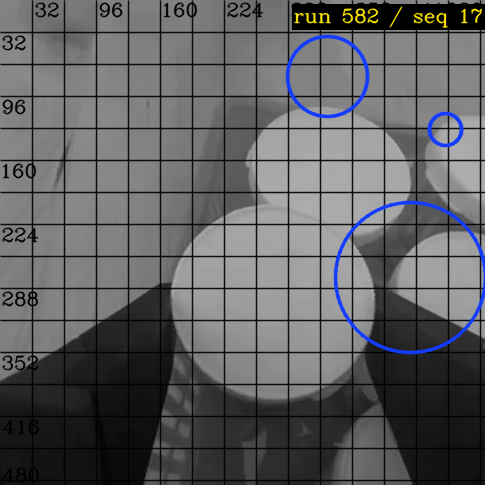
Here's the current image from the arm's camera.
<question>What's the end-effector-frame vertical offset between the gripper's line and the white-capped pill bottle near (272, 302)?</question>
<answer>up by 1.1 centimeters</answer>
